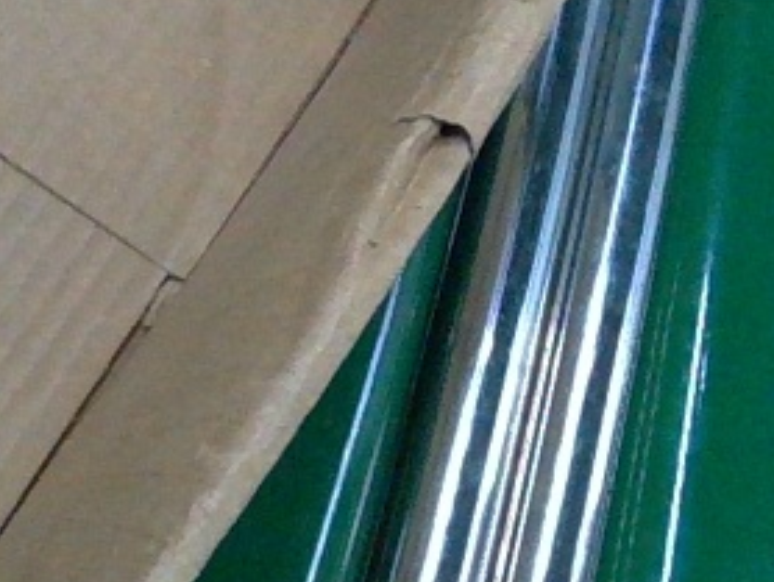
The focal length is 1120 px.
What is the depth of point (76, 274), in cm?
32.2
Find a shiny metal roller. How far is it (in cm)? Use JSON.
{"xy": [552, 385], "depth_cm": 37.1}
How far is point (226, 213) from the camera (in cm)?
33.8
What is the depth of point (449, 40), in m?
0.161
